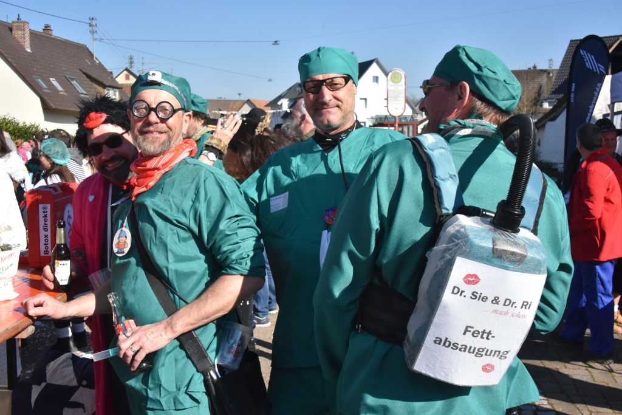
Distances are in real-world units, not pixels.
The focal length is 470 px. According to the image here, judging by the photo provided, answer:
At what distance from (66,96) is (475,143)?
37.7 metres

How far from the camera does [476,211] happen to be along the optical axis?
4.05ft

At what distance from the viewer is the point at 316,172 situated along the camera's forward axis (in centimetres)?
222

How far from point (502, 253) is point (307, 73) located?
4.95ft

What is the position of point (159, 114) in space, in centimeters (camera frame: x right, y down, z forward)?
(-67, -41, 210)

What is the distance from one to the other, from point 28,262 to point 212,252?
6.32ft

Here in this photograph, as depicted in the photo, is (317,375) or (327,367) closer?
(327,367)

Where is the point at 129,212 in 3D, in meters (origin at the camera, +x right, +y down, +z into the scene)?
(-0.77, 0.02, 2.01)

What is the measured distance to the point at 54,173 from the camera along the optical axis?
18.0 feet

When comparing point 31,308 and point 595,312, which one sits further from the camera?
point 595,312

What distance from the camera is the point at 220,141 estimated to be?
168 inches

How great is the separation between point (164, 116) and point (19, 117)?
3336 cm

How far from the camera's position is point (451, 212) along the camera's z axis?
4.21 feet

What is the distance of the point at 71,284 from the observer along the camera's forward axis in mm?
2625

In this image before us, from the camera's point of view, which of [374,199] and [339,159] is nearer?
[374,199]

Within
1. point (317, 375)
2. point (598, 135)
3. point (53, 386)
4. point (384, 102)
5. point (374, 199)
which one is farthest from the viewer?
point (384, 102)

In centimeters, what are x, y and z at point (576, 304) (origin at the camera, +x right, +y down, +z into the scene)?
(278, 101, 495)

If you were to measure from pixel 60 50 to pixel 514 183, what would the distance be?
44277 millimetres

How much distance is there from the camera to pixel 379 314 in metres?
1.43

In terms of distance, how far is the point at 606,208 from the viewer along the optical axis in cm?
438

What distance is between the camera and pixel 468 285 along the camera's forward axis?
45.6 inches

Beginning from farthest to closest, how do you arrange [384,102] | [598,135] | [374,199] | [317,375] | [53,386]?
[384,102] > [598,135] > [53,386] > [317,375] > [374,199]

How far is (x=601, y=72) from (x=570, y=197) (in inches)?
116
